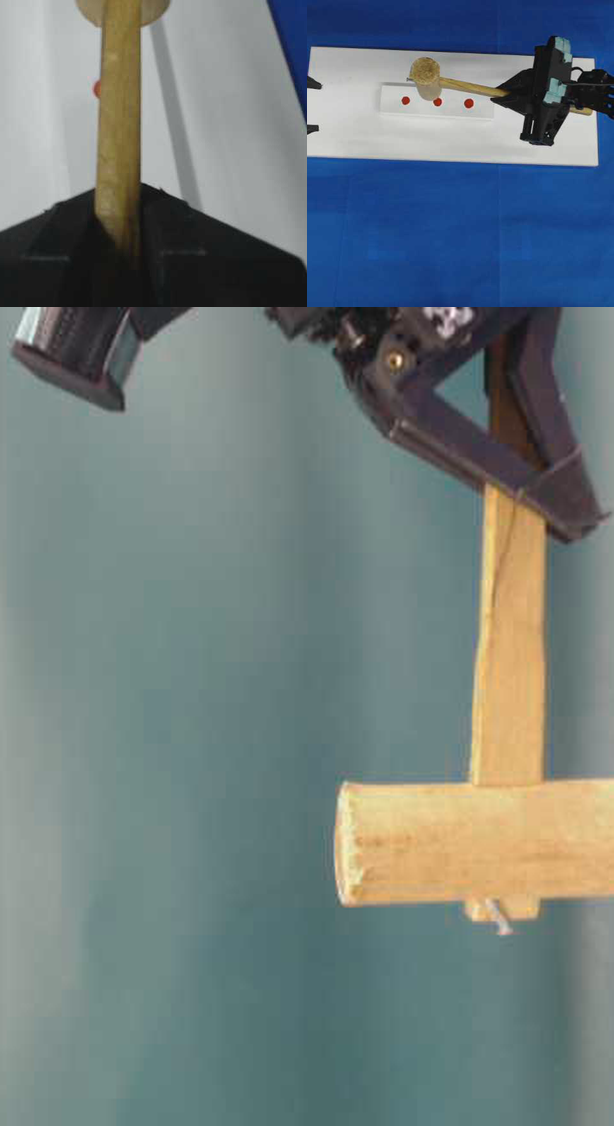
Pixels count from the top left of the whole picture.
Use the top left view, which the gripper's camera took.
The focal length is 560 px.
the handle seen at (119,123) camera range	132 millimeters
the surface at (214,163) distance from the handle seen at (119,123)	178 millimeters
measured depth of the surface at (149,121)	292 millimeters
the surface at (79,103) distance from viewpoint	293 millimeters
